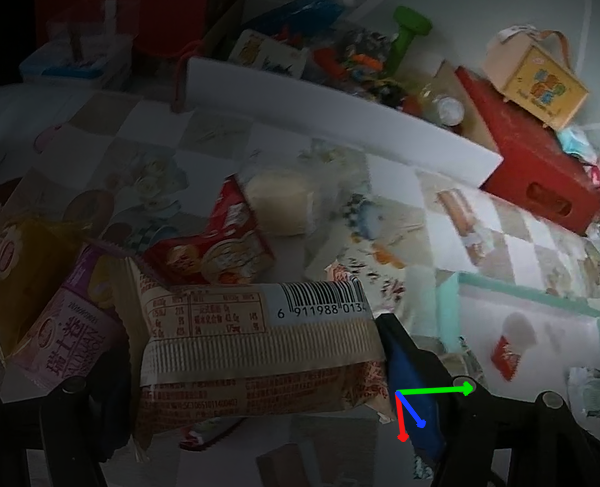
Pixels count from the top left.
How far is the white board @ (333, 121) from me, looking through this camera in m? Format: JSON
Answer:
{"estimate_m": 0.364}
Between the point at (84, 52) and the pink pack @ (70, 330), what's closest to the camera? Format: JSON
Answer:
{"estimate": "pink pack @ (70, 330)"}
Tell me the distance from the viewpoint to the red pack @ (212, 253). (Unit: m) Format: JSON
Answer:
{"estimate_m": 0.182}
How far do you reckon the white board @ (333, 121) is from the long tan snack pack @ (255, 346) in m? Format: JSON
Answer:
{"estimate_m": 0.326}
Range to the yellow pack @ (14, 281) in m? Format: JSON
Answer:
{"estimate_m": 0.139}
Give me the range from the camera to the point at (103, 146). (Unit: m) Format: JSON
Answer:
{"estimate_m": 0.256}
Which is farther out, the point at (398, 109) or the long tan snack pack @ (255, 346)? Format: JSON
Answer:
{"estimate": "point at (398, 109)"}
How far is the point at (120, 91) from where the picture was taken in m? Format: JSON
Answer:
{"estimate_m": 0.397}
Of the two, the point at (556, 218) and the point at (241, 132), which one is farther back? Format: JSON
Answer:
{"estimate": "point at (556, 218)"}
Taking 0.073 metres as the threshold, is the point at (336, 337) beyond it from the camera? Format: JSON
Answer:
{"estimate": true}
